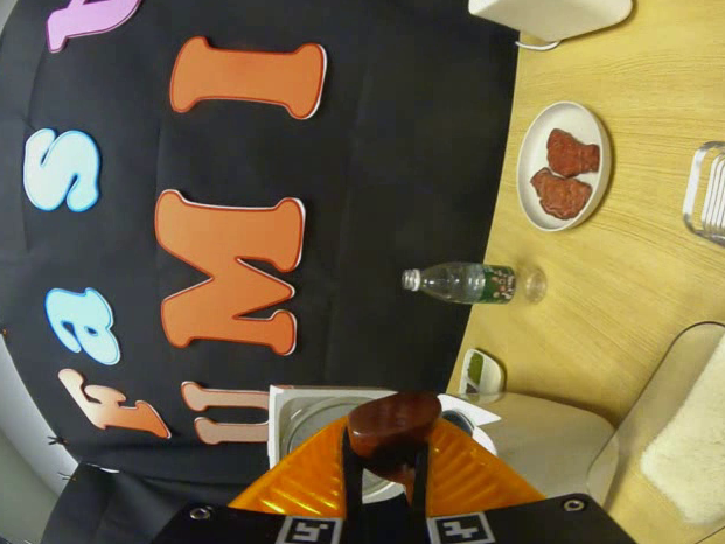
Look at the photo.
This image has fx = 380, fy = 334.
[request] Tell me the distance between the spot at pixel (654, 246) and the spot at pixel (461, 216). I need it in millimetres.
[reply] approx 425 millimetres
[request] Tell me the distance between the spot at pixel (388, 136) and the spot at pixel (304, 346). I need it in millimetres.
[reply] approx 515 millimetres
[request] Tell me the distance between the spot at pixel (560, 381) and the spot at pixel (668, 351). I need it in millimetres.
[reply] approx 211 millimetres
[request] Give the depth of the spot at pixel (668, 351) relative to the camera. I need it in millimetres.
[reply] 285 millimetres.
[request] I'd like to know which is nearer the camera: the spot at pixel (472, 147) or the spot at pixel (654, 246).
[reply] The spot at pixel (654, 246), I think.
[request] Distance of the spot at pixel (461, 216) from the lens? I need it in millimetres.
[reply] Close to 713 millimetres.
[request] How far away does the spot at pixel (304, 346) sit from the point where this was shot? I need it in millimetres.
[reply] The spot at pixel (304, 346) sits about 783 millimetres away.
